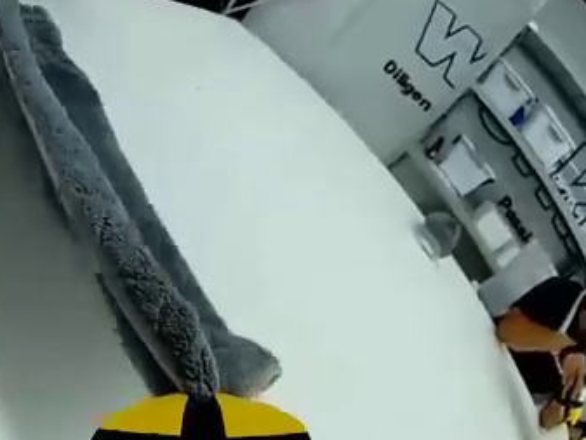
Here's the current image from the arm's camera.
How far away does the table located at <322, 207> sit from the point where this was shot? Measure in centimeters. 65.1 centimeters
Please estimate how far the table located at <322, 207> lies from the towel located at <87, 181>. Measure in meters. 0.539 meters
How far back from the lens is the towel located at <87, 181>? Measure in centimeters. 12.9 centimeters
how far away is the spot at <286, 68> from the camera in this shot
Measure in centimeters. 115.0 centimeters
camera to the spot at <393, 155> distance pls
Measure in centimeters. 267.1 centimeters
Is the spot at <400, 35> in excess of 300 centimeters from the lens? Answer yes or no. no
